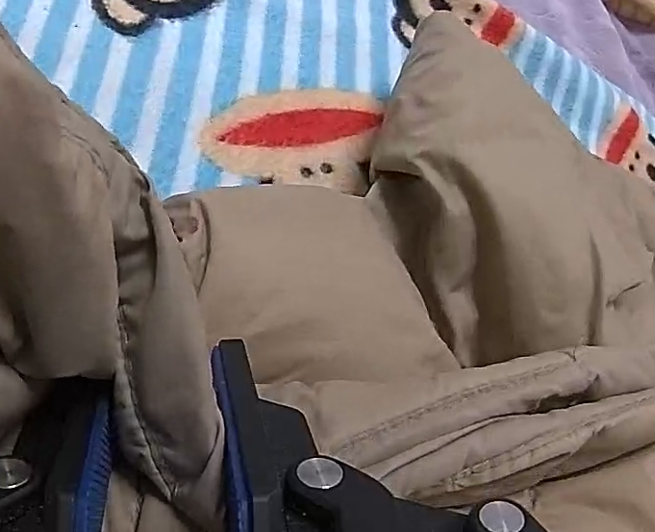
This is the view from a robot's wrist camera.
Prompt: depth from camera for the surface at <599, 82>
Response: Estimated at 30.0 cm.

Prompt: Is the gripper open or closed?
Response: It appears partly open.

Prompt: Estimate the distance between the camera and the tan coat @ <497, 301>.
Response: Estimated at 15.9 cm.

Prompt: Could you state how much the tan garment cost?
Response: The price of the garment cannot be determined from the photo.

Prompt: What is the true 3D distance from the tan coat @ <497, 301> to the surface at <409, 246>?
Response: They're about 3.0 cm apart.

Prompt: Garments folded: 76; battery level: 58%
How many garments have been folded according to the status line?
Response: According to the status line, 76 garments have been folded.

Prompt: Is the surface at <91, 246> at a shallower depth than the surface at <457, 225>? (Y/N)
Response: Y

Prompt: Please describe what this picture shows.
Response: A black and blue gripper is positioned at a padded tan garment that lies on a blue and white striped fabric printed with cartoon faces.

